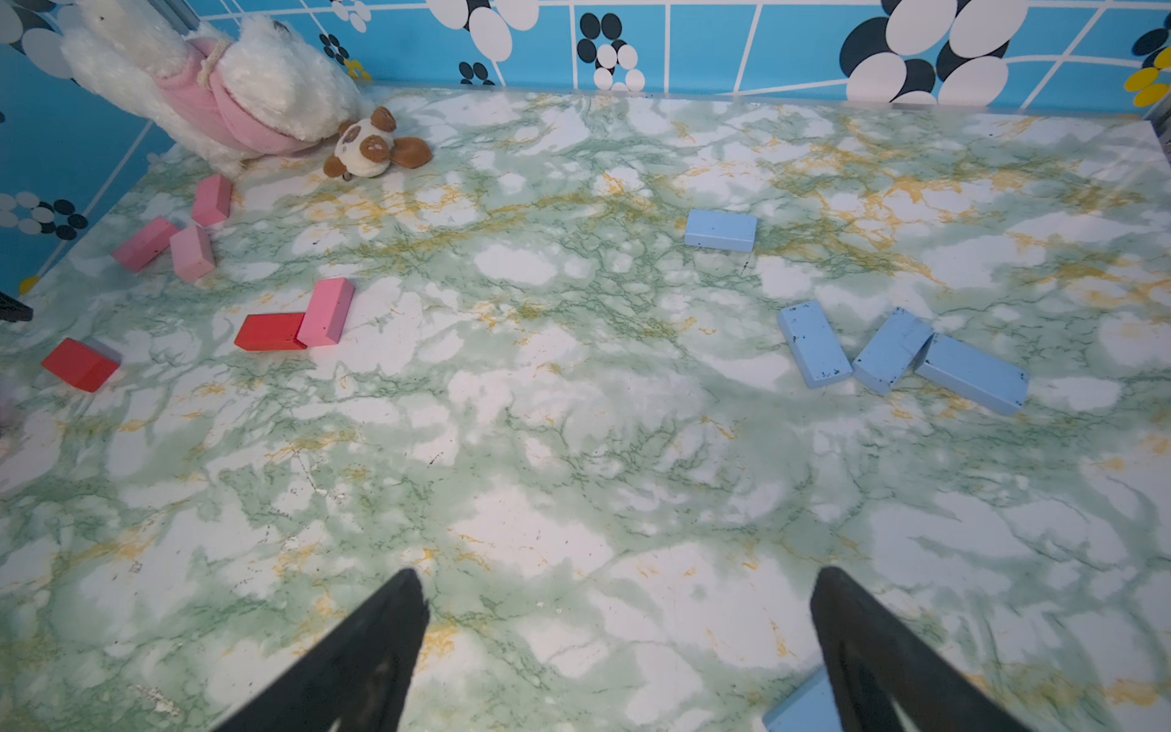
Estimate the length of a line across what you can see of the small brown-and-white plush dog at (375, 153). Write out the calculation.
Actual size ~ 6.0 cm
Opposite edges: (368, 118), (380, 174)
Apparent size = sqrt((380 - 368)**2 + (174 - 118)**2) = 57 px
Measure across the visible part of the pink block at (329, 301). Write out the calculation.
Actual size ~ 6.3 cm
Opposite edges: (315, 345), (338, 278)
Apparent size = sqrt((338 - 315)**2 + (345 - 278)**2) = 71 px
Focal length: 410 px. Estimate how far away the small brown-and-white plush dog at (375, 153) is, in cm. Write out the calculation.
Depth = focal length * actual size / apparent size = 410 * 6.0 / 57 = 43.2 cm
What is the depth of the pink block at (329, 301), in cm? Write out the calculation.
Depth = focal length * actual size / apparent size = 410 * 6.3 / 71 = 36.4 cm
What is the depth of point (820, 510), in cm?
26.7
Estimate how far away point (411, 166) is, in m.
0.461
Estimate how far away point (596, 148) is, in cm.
44.9
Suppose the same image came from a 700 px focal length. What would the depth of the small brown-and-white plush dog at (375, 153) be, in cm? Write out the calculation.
Depth = focal length * actual size / apparent size = 700 * 6.0 / 57 = 73.7 cm
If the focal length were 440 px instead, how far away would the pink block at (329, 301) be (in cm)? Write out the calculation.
Depth = focal length * actual size / apparent size = 440 * 6.3 / 71 = 39.0 cm
